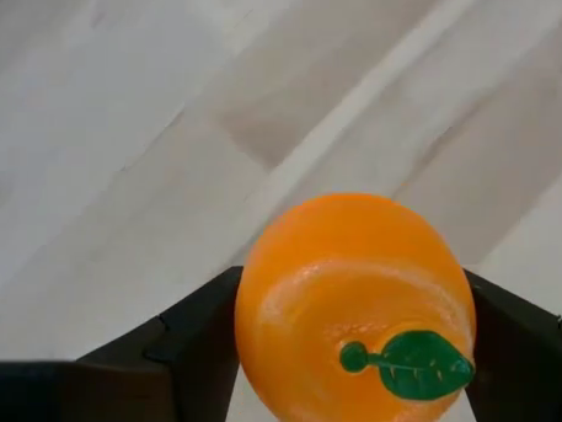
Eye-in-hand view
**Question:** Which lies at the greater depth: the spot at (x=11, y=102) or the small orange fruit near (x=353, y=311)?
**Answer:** The spot at (x=11, y=102)

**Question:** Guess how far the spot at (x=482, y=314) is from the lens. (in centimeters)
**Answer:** 7.7 centimetres

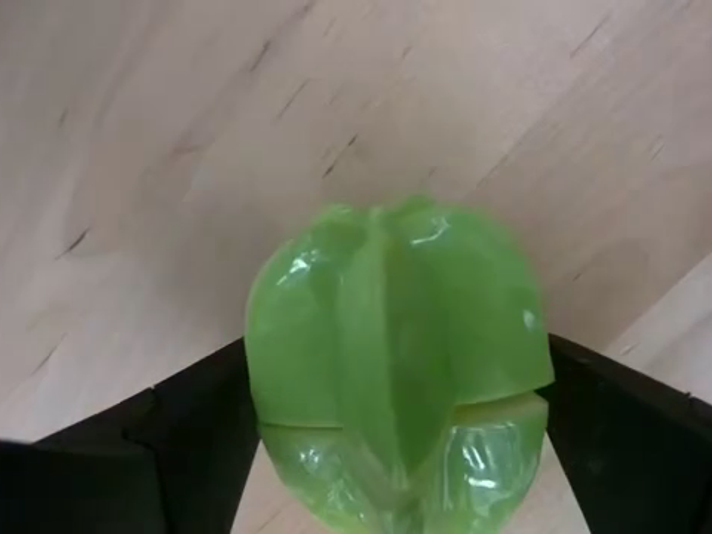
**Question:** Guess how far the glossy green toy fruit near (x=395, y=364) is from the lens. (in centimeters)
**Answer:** 7.1 centimetres

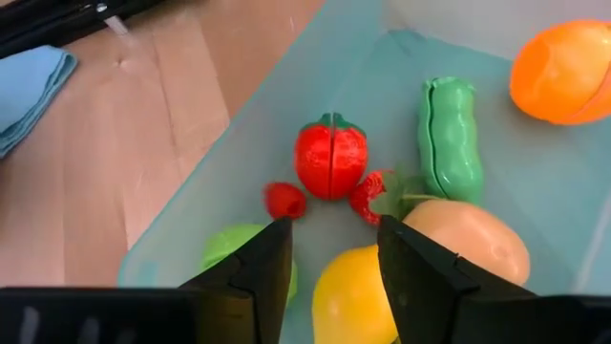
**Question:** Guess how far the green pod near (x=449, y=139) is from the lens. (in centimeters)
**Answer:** 16.6 centimetres

